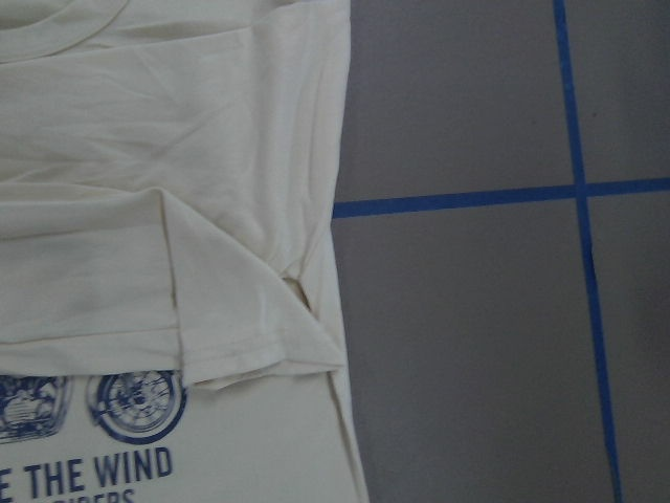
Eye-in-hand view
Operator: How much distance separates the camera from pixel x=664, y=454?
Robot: Its depth is about 37.8 cm.
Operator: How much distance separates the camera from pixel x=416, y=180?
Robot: Its depth is about 32.8 cm.
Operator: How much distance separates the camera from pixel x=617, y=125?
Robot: Its depth is about 37.4 cm.
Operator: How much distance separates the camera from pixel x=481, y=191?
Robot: Its depth is about 34.1 cm.
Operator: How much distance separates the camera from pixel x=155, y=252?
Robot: Its depth is about 28.2 cm.
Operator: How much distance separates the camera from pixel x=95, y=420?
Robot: Its depth is about 27.1 cm.
